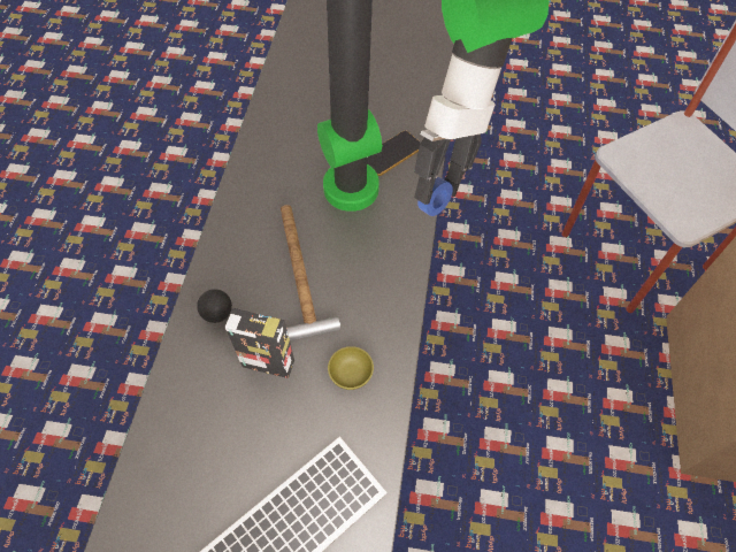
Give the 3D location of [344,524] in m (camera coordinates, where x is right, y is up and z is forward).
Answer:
(-0.039, -0.417, 1.059)

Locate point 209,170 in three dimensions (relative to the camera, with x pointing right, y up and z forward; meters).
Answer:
(-0.648, 0.431, 2.606)

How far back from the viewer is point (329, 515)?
1.06 meters

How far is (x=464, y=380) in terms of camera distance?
2128 millimetres

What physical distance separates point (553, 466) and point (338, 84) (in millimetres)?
1421

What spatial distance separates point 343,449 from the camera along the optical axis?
1.12 meters

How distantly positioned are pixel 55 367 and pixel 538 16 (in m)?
1.96

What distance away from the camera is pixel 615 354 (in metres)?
2.17

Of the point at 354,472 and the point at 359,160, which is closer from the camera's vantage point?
the point at 354,472

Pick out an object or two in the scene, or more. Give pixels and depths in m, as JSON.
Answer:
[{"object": "ball", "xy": [214, 306], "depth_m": 1.222}, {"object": "bowl", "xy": [351, 368], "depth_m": 1.216}, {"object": "hammer", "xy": [303, 285], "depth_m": 1.287}]

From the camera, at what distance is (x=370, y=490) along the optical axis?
108.5 centimetres

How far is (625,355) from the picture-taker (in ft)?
7.13

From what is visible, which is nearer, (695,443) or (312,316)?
(312,316)

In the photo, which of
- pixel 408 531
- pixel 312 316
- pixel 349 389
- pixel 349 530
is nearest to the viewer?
pixel 349 530

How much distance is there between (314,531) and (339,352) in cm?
32.3

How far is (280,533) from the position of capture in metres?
1.05

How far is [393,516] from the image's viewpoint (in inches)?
42.45

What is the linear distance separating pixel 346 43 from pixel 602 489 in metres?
1.58
